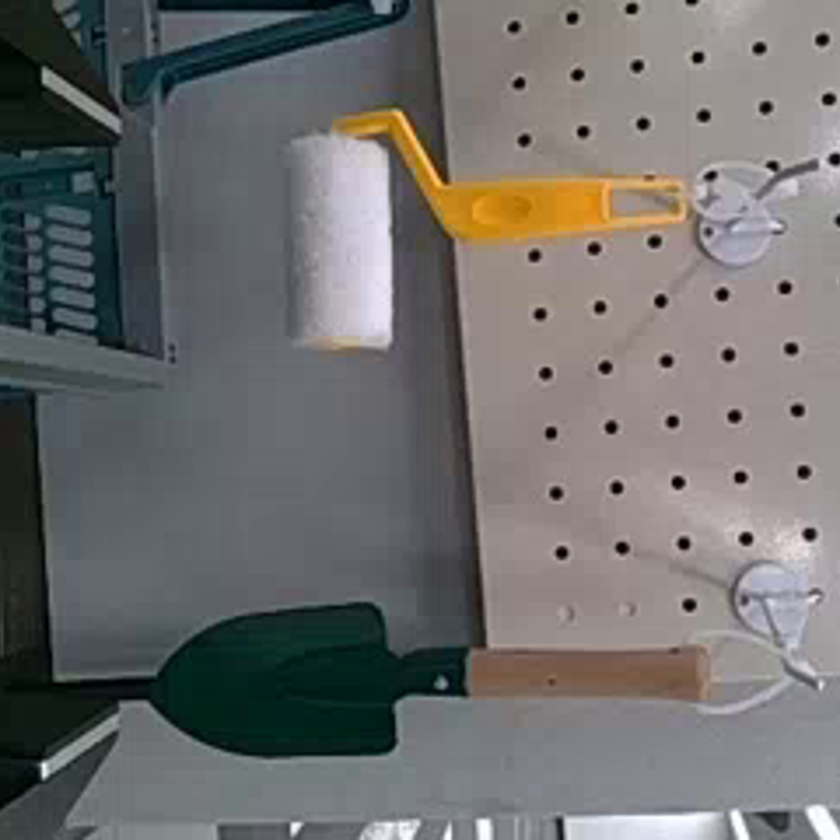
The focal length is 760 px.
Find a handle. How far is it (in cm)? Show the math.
Location: (638, 673)
Endpoints: (467, 675), (708, 675)
Apparent size = 708 - 467 = 241 px
Actual size ≈ 8.7 cm
Distance from the camera = focal length * actual size / apparent size = 760 * 8.7 / 241 = 27.4 cm
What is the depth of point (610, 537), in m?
0.36
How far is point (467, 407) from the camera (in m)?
0.40
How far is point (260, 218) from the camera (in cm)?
41.9
